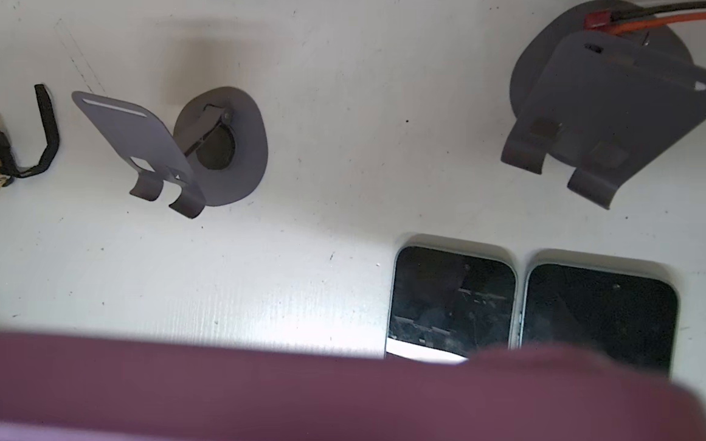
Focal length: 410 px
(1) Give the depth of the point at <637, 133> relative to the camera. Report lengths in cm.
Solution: Approximately 18.7 cm.
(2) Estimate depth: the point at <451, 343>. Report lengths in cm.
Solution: Roughly 26.1 cm.
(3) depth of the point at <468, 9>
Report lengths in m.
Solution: About 0.250 m from the camera.
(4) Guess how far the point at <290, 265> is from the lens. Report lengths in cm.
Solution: I'd estimate 29.4 cm.
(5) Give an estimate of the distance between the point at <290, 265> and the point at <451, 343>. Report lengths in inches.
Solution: roughly 4.5 in
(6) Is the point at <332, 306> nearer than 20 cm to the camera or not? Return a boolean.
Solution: False
